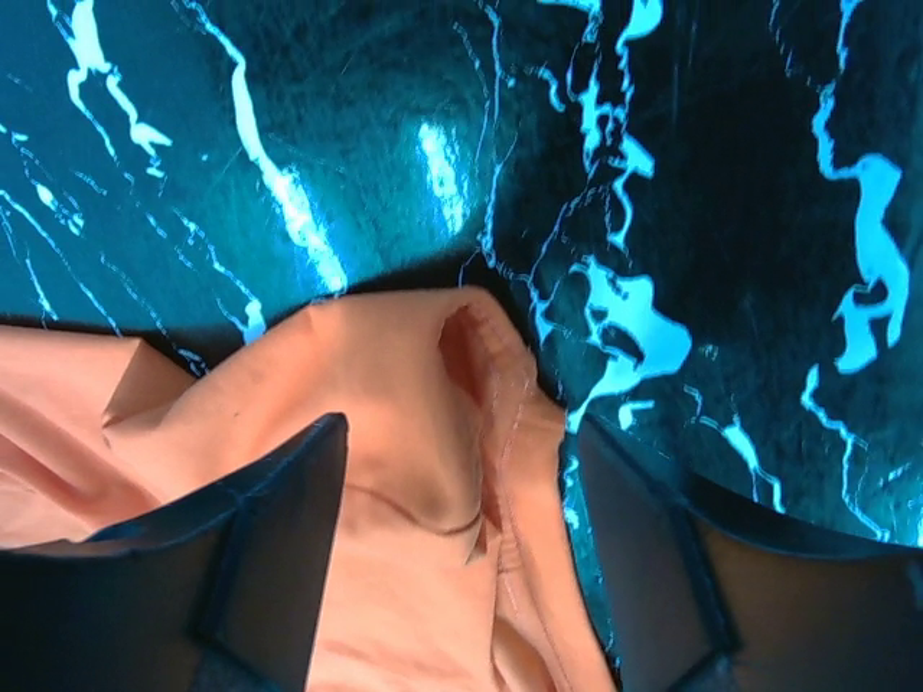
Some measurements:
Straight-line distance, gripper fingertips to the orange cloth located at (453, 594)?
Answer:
Approximately 106 mm.
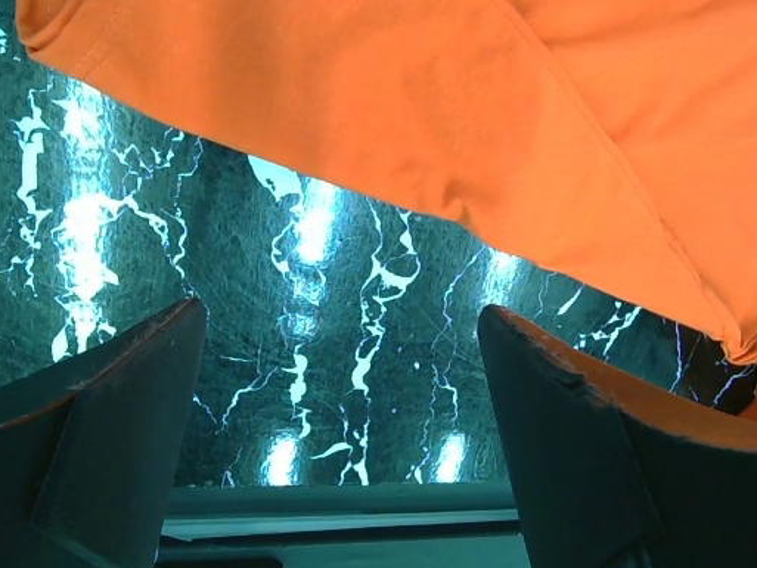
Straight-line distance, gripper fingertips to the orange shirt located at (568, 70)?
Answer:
Approximately 178 mm.
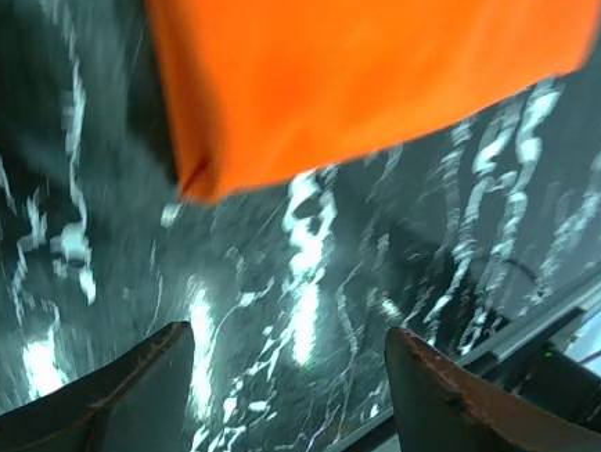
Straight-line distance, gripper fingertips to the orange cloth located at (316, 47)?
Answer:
Approximately 80 mm.
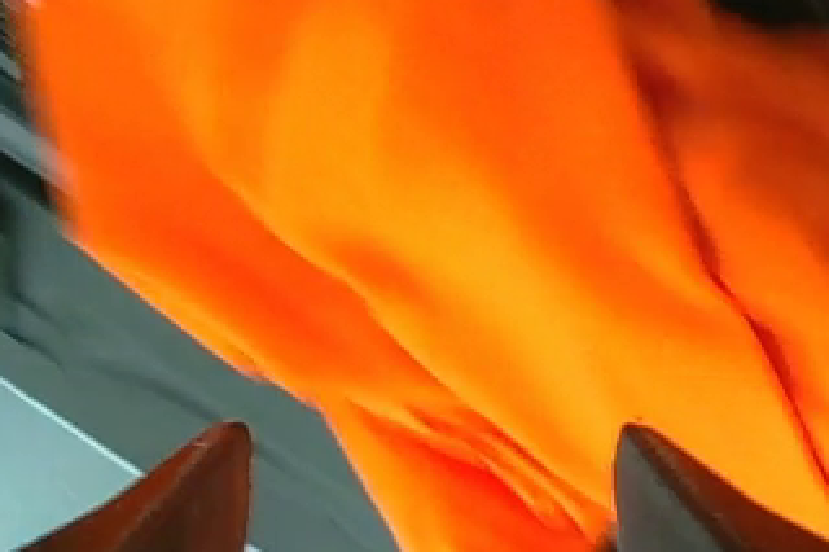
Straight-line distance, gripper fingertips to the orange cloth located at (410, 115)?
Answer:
Approximately 56 mm.
